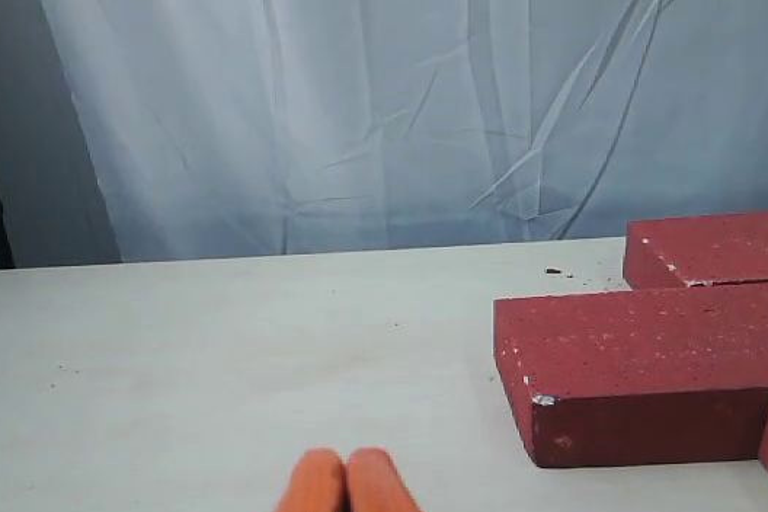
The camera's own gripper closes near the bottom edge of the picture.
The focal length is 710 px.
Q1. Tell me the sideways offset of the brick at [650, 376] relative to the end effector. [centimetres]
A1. 17.0 cm right.

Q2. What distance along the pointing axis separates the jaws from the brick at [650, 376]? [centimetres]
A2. 25.7 cm.

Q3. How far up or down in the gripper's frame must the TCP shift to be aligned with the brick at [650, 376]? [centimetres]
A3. 9.8 cm down.

